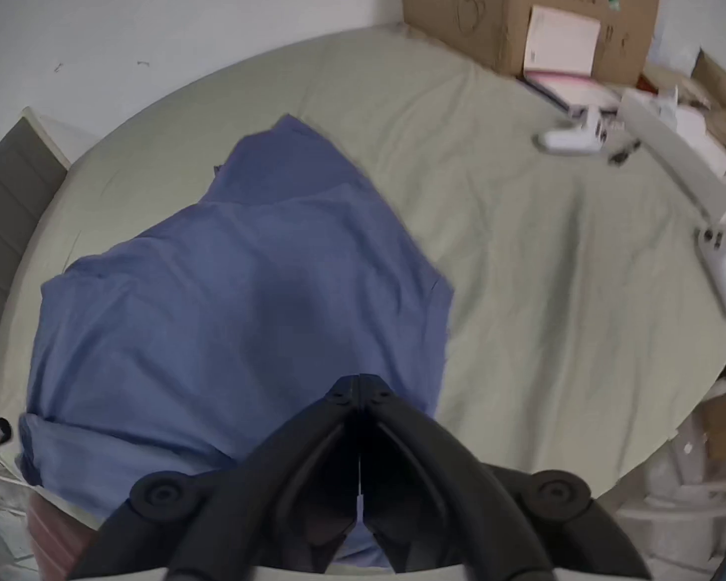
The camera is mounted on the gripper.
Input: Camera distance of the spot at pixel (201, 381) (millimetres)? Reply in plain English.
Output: That's 189 mm.
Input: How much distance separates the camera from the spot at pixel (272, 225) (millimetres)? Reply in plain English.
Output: Approximately 241 mm.
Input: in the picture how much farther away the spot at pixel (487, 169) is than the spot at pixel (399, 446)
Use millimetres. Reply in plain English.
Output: It's 213 mm deeper.
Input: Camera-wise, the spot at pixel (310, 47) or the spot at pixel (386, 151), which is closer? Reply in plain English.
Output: The nearer one is the spot at pixel (386, 151).
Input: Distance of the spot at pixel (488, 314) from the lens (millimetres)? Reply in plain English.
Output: Looks like 211 mm.
